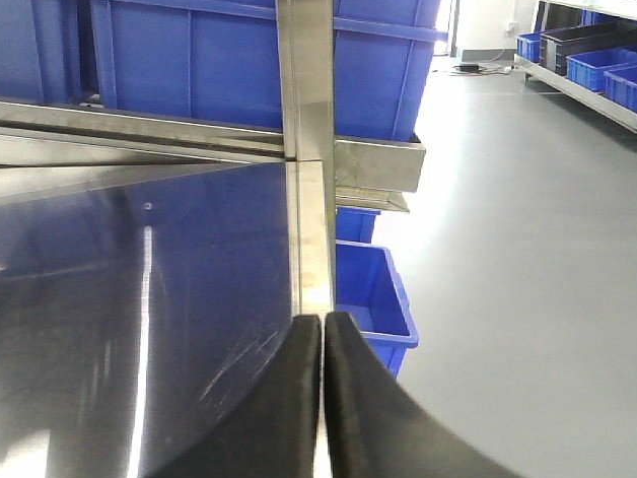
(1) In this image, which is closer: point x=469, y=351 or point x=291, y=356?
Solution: point x=291, y=356
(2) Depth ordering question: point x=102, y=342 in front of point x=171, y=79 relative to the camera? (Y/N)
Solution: Y
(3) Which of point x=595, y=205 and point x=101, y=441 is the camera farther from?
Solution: point x=595, y=205
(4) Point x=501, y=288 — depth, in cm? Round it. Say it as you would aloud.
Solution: one hundred seventy-three centimetres
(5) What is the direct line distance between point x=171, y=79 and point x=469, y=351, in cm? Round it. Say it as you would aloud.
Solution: one hundred fourteen centimetres
